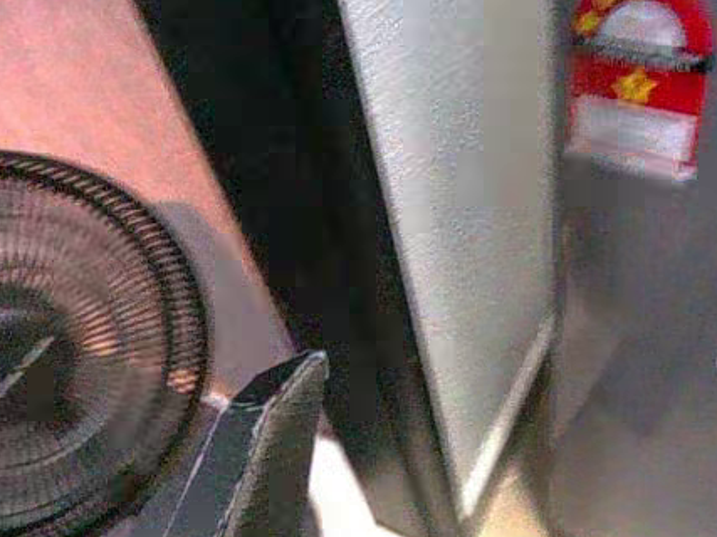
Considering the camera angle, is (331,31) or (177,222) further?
(177,222)

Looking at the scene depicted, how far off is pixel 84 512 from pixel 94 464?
4.0 centimetres

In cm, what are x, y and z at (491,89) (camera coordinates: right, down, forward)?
(11.8, -15.8, 59.9)

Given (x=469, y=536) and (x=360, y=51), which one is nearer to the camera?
(x=360, y=51)

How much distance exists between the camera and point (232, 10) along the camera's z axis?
38.7 centimetres

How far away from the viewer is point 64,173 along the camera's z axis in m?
0.577

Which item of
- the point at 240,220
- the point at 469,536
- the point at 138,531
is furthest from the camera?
the point at 469,536

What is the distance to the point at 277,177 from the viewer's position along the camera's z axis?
467 millimetres

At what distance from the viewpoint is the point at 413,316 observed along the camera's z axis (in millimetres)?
566

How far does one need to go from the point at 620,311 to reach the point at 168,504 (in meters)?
0.424

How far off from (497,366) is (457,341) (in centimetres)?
14.1

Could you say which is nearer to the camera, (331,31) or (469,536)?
(331,31)

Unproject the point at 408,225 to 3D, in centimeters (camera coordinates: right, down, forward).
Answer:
(4.0, -3.3, 53.7)

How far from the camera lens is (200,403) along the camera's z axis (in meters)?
0.635

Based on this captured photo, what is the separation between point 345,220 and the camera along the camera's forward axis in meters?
0.475

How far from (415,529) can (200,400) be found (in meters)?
0.310

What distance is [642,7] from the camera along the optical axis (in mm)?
310

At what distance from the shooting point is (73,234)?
1.925ft

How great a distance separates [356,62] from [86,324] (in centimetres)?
33.6

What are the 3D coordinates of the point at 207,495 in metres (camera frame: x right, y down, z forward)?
(-0.016, 0.025, 0.076)

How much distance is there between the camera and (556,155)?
1.328ft

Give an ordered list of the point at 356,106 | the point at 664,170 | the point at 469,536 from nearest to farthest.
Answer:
the point at 664,170 → the point at 356,106 → the point at 469,536

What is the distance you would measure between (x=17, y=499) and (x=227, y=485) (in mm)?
561
